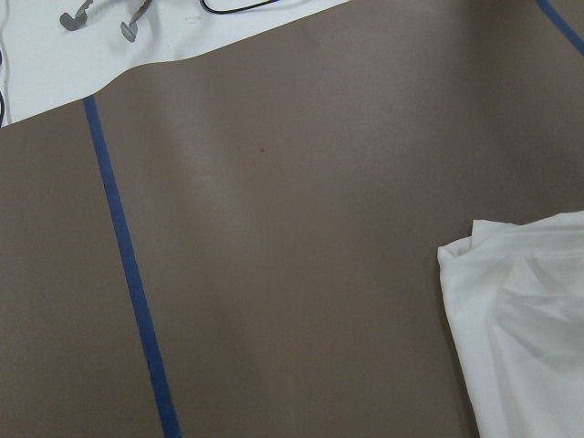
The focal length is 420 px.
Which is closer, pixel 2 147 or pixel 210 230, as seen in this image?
pixel 210 230

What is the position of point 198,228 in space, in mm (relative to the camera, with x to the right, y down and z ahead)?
(-69, 5, 312)

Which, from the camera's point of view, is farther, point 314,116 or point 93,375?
point 314,116

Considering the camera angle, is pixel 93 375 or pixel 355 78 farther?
pixel 355 78

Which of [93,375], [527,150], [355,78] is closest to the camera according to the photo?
[93,375]

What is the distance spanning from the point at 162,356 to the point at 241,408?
0.203 ft

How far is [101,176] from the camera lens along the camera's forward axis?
1.101 feet

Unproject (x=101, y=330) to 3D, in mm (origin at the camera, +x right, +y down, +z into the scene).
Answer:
(-129, 74, 288)

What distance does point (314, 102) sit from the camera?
34.8cm

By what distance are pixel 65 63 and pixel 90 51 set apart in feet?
0.114

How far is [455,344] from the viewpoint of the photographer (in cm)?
26.4

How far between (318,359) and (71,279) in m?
0.184

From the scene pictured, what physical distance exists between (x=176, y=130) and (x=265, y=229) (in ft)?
0.384

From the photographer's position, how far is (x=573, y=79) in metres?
0.337

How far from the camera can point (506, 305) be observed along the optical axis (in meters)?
0.271

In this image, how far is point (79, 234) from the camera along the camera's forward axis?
31.8 cm

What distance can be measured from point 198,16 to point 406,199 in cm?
39.7

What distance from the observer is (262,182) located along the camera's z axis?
1.058 feet

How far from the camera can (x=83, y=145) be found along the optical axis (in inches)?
13.74

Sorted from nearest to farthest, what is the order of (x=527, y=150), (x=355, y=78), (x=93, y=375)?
(x=93, y=375)
(x=527, y=150)
(x=355, y=78)

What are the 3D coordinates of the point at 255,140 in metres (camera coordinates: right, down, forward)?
(-0.030, -0.065, 0.338)

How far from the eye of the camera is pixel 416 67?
1.162ft

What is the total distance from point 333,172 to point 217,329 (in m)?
0.142
